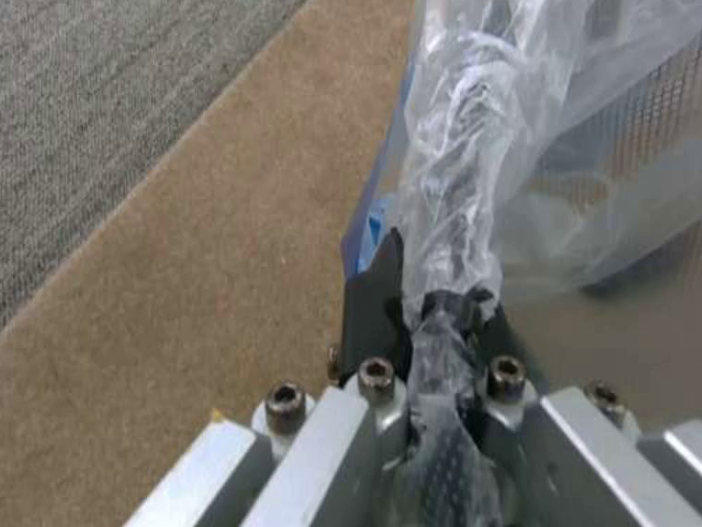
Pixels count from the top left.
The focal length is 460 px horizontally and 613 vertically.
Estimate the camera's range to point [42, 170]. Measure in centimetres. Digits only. 43.2
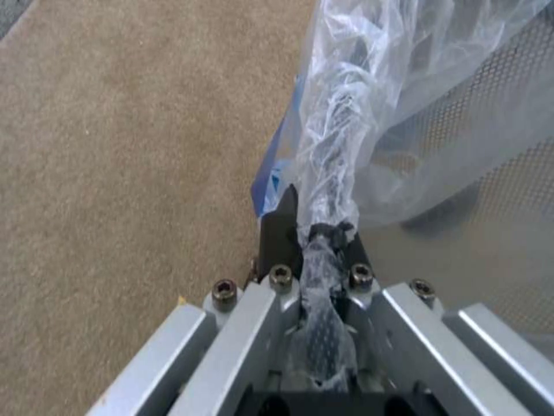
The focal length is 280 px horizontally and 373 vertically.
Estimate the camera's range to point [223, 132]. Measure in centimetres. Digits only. 42.7
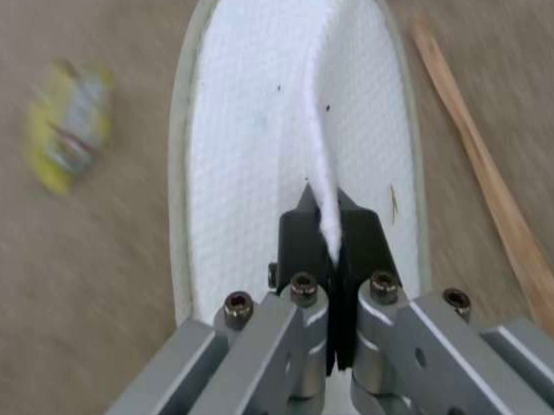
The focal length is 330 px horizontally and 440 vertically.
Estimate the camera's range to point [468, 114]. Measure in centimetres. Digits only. 28.7
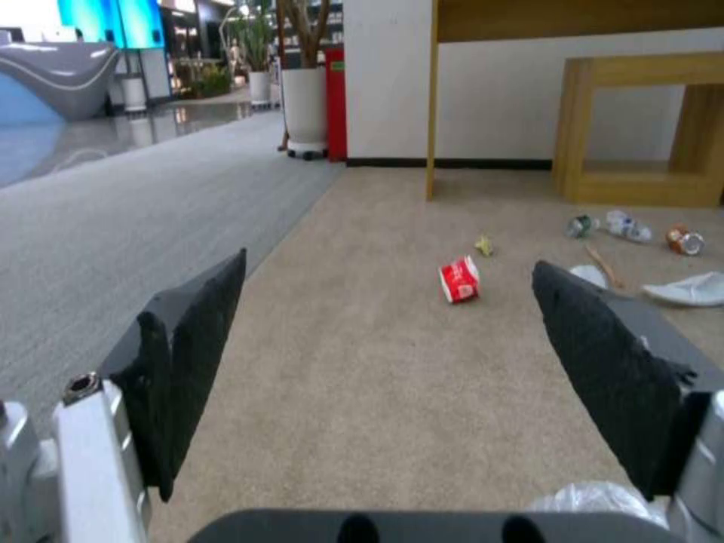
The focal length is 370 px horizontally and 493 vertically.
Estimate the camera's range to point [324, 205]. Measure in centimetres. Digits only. 176.9
